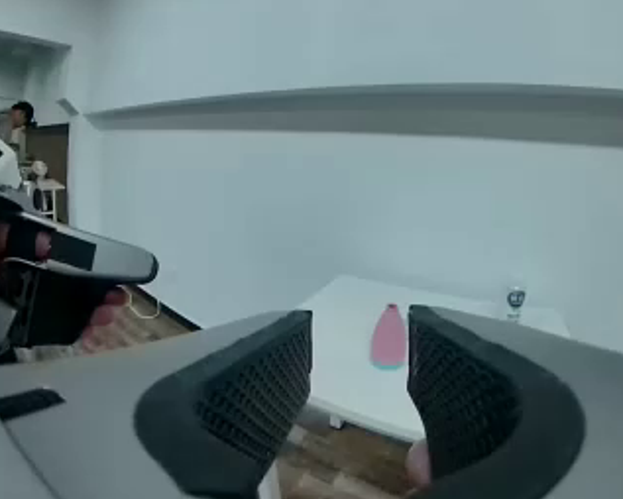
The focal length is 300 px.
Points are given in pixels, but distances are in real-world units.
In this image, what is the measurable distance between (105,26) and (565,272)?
3.715m

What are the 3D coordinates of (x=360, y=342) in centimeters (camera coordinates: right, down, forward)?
(12.2, 24.7, 78.9)

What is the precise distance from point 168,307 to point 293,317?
2441mm

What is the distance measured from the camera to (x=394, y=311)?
0.672 m

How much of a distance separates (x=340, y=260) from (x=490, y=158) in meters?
0.718

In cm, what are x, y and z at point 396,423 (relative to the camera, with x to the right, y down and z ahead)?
(14.5, 33.2, 53.7)

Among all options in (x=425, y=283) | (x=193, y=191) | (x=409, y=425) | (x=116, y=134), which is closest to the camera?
(x=409, y=425)

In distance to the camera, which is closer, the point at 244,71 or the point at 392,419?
the point at 392,419

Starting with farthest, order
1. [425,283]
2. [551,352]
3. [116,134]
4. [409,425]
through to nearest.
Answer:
[116,134], [425,283], [409,425], [551,352]

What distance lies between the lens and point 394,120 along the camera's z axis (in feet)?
3.279

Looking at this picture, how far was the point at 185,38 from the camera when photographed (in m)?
1.370

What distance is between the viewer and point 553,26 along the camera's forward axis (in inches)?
20.07

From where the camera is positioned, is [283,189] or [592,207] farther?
[283,189]

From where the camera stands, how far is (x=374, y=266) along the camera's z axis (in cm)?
119.2

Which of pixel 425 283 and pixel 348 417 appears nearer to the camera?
pixel 348 417

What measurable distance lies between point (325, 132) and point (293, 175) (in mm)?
250

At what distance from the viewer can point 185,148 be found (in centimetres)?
175.2

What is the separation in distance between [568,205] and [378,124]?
0.740 metres

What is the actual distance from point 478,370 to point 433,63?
37.26 inches

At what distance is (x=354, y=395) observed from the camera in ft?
2.014

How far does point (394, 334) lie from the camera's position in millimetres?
671

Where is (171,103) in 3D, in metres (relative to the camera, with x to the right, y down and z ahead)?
(-0.854, -0.810, 1.567)

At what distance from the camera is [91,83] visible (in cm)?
228.7
